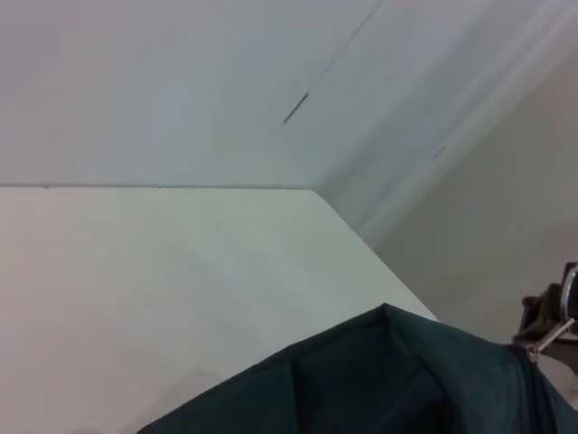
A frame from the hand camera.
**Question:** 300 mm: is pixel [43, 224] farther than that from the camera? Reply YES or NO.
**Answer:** YES

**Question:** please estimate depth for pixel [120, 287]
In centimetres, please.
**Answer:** 39.5 cm from the camera.

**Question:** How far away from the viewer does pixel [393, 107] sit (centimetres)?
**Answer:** Depth: 80.8 cm.

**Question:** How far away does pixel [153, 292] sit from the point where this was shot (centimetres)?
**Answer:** 41.4 cm, roughly.

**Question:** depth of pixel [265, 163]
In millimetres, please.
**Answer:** Estimated at 660 mm.

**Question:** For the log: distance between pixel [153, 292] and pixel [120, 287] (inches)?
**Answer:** My estimate is 1.1 in.

